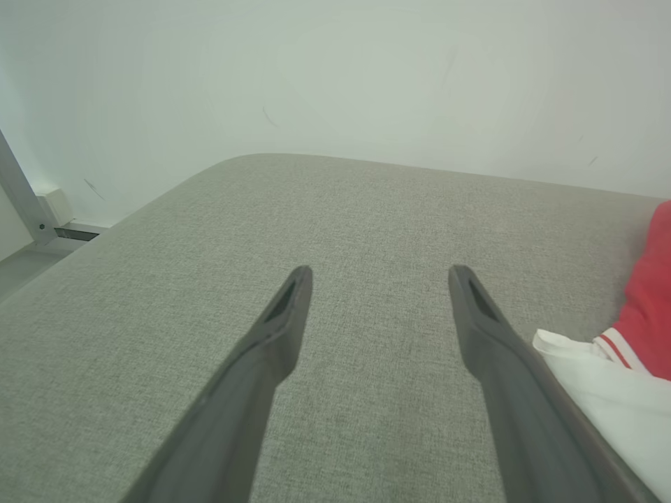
What's the z-distance of point (228, 93) from the camera? Answer: 64.1 centimetres.
What's the z-distance of point (138, 385) from the camera? Answer: 20.8 centimetres.
What's the z-distance of point (654, 311) from the camera? Answer: 19.2 centimetres.
What's the z-distance of point (477, 298) from the camera? Answer: 9.1 centimetres.
What's the z-distance of point (212, 300) from the camera? Answer: 25.5 centimetres.
What's the z-distance of point (219, 330) from the camera? Answer: 23.3 centimetres.
Along the viewing direction, how far away is point (470, 63)? Answer: 51.7 centimetres.
